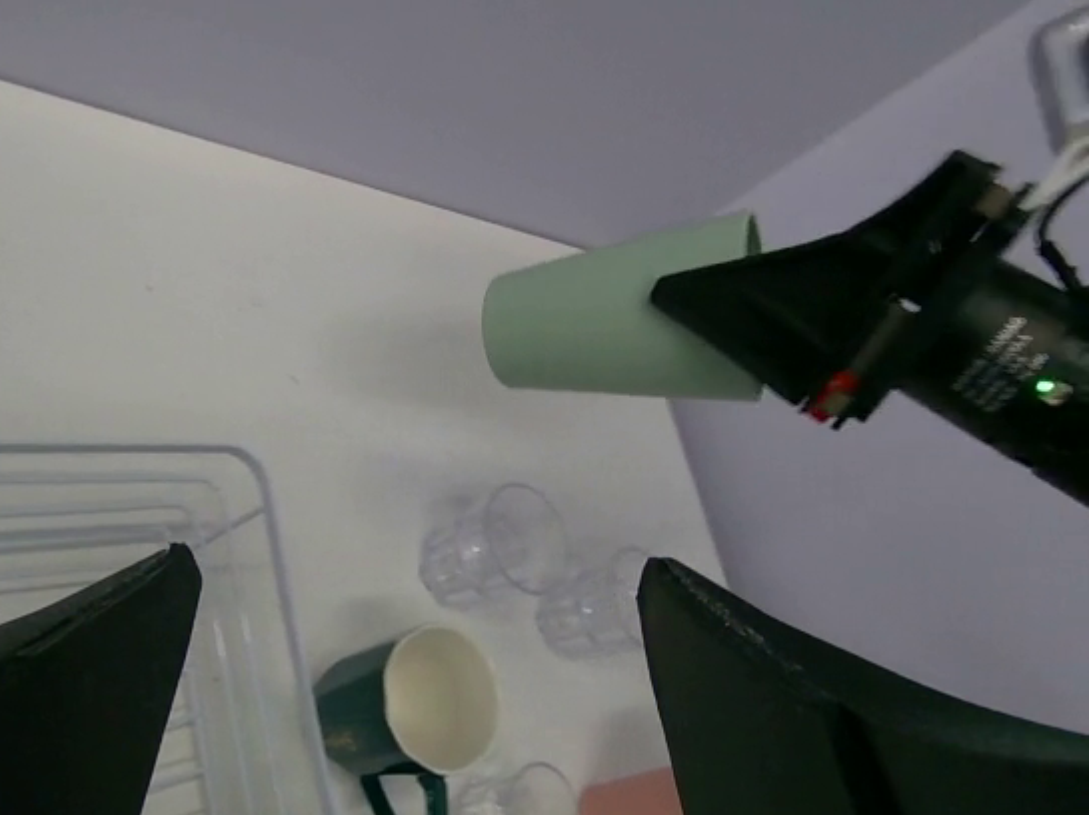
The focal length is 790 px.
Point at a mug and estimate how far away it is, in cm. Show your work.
Position in the image: (406, 706)
Opposite edges: (356, 774), (495, 676)
Apparent size = √((495 − 356)² + (774 − 676)²) = 170 px
Physical size ≈ 10.0 cm
Depth = focal length × physical size / apparent size = 790 × 10.0 / 170 = 46.5 cm
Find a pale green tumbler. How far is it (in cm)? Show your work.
Position in the image: (572, 322)
Opposite edges: (619, 244), (621, 394)
Apparent size = √((621 − 619)² + (394 − 244)²) = 150 px
Physical size ≈ 7.0 cm
Depth = focal length × physical size / apparent size = 790 × 7.0 / 150 = 36.9 cm
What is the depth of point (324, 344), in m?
0.621
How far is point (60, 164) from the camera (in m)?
0.528
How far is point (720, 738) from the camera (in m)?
0.107
